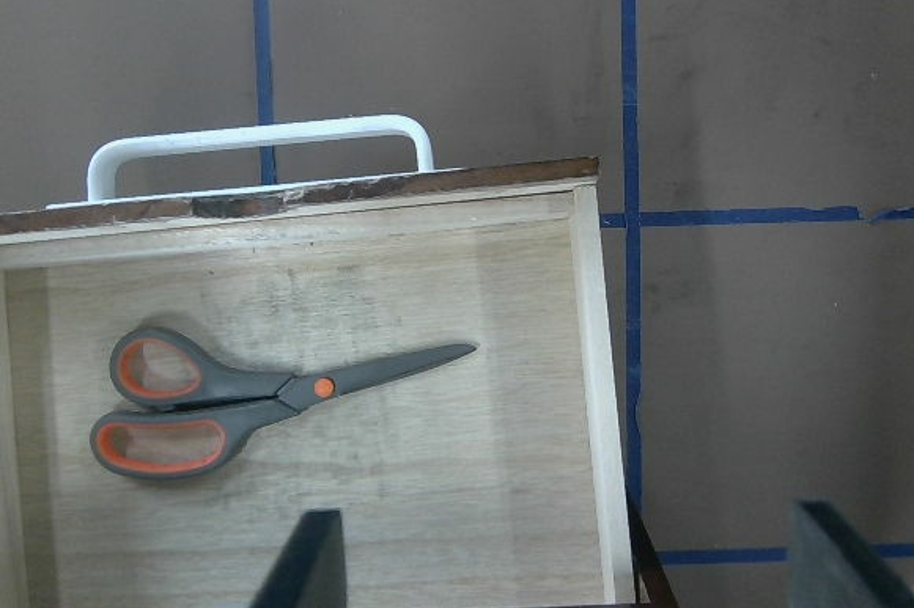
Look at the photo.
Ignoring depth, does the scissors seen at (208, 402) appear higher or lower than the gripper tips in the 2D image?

higher

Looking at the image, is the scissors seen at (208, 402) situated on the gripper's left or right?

left

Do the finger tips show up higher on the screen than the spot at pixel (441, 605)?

yes

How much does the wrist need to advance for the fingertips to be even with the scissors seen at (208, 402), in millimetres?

214

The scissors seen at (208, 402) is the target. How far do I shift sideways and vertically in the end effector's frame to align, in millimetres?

left: 167, then down: 39

